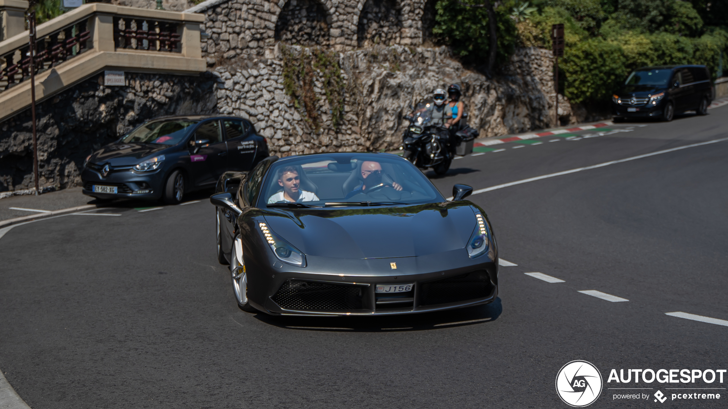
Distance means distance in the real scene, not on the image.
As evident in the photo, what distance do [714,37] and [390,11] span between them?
23596mm

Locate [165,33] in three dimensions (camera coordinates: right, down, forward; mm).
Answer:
(-4889, -4214, 17391)

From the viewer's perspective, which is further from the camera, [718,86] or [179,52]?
[718,86]

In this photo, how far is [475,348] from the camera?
15.7ft

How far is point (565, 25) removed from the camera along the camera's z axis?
1139 inches

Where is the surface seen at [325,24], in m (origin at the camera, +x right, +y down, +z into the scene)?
(-1.22, -5.76, 22.55)

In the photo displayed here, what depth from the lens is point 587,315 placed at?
5.66 m

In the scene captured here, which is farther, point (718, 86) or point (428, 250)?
point (718, 86)

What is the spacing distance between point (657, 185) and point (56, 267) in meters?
10.9

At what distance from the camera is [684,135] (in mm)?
22516

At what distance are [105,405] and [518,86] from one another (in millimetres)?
24532

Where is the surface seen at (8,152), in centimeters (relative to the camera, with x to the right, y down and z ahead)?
(-722, -106, 1431)

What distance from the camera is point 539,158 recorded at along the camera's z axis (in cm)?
1827

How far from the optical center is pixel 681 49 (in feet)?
115

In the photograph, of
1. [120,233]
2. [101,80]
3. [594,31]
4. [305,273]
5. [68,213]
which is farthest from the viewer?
[594,31]

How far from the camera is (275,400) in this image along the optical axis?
12.9 ft

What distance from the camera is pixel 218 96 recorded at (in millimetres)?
19078

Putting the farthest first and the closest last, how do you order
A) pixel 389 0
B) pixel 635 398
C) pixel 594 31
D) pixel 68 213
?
pixel 594 31
pixel 389 0
pixel 68 213
pixel 635 398

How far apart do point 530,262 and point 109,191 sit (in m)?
7.91

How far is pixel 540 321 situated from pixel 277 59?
16459 mm

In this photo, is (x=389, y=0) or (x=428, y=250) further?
(x=389, y=0)

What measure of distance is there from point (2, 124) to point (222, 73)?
6.34m

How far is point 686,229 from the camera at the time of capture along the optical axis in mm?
9703
